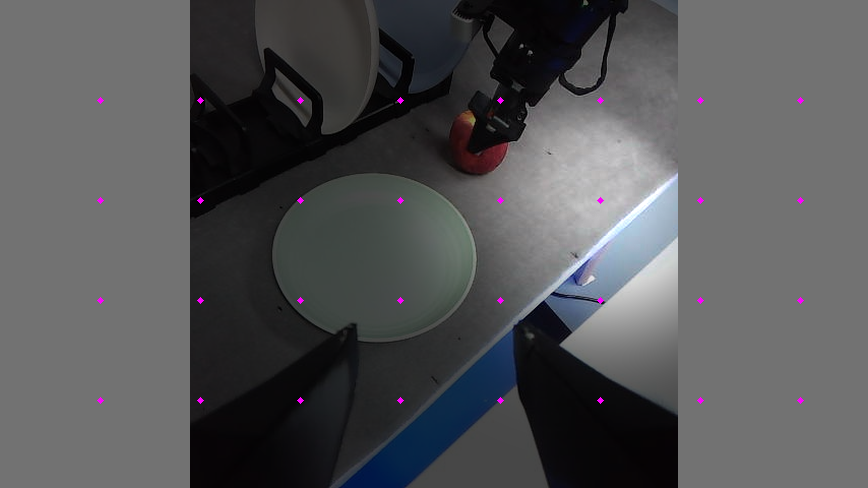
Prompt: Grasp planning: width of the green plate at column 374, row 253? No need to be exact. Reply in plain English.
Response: Close to 0.20 meters.

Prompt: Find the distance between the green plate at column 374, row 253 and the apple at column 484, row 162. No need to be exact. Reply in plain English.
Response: About 0.18 meters apart.

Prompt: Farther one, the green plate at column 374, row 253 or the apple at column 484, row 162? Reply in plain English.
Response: The apple, I'd say.

